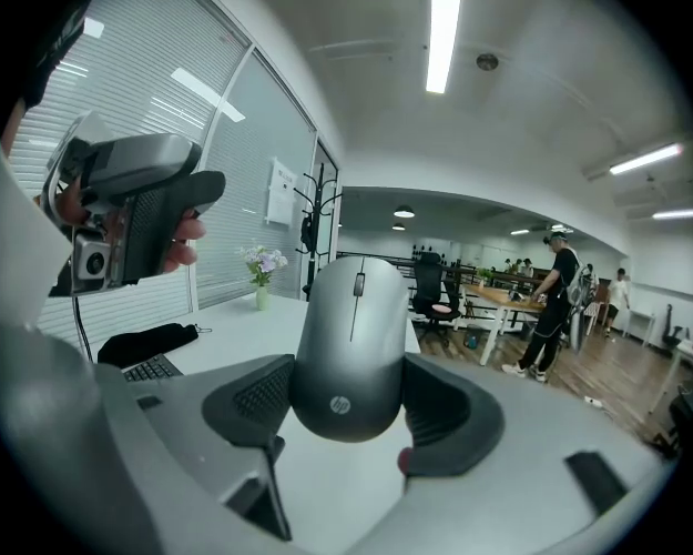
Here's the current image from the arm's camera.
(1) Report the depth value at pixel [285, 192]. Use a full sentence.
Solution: In camera coordinates, pixel [285, 192] has a depth of 1.22 metres.
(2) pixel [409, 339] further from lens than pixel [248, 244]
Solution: no
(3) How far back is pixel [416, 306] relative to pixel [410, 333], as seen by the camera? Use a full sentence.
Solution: Pixel [416, 306] is farther from the camera than pixel [410, 333] by 1.35 metres.
